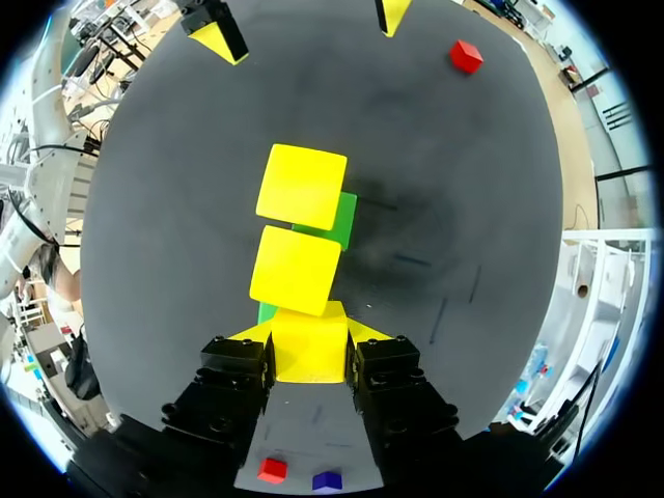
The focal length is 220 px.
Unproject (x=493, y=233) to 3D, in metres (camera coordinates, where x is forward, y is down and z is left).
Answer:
(0.162, -0.007, -0.170)

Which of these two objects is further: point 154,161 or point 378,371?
point 154,161

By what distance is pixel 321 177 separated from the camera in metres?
0.081

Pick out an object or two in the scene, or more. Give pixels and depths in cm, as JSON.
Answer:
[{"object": "green cube", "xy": [346, 222], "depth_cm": 9.9}]

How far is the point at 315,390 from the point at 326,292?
0.151 metres

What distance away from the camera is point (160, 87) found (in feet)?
0.569

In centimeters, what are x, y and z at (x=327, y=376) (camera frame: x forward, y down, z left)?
(8.3, 5.9, -0.4)

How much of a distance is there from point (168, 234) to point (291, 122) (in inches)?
6.02

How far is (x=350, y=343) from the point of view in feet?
0.274

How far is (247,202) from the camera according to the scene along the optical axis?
0.171m

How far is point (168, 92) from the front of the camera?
173mm

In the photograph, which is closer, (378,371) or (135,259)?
(378,371)

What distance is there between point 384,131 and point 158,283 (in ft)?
0.847

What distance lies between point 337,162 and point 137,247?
22.5 centimetres

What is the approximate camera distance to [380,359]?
2.43 inches

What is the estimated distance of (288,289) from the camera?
0.268 ft

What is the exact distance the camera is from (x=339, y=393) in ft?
0.561
